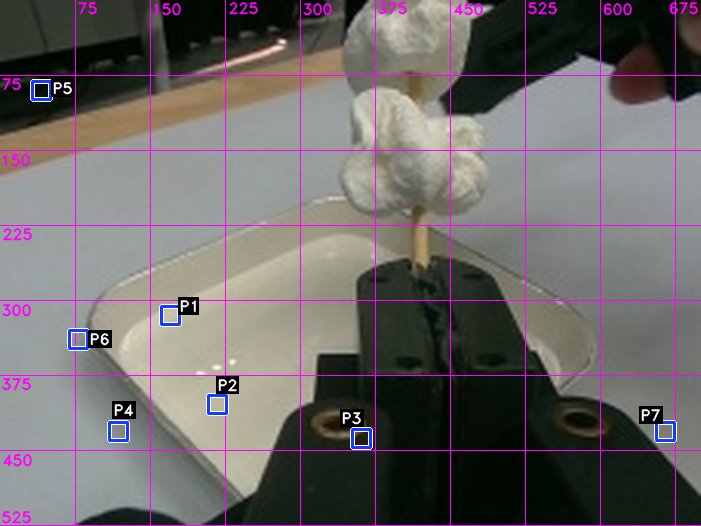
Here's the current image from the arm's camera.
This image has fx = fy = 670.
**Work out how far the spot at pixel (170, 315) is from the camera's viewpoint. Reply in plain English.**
In camera coordinates, the spot at pixel (170, 315) has a depth of 276 mm.

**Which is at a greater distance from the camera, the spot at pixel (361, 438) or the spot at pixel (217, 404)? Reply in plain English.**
Of the spot at pixel (361, 438) and the spot at pixel (217, 404), the one sitting further away is the spot at pixel (217, 404).

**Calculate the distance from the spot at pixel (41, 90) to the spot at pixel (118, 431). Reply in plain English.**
The segment joining the spot at pixel (41, 90) and the spot at pixel (118, 431) has a length of 2057 mm.

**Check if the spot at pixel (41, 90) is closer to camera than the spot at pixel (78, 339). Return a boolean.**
False

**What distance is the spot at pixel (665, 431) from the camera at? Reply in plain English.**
The camera is separated from the spot at pixel (665, 431) by 237 mm.

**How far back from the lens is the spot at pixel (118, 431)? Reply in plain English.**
The depth of the spot at pixel (118, 431) is 229 mm.

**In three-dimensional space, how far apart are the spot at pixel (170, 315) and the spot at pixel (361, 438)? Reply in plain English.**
The vector from the spot at pixel (170, 315) to the spot at pixel (361, 438) has a length of 219 mm.

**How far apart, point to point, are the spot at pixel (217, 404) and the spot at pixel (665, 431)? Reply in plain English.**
Straight-line distance, the spot at pixel (217, 404) to the spot at pixel (665, 431): 163 mm.

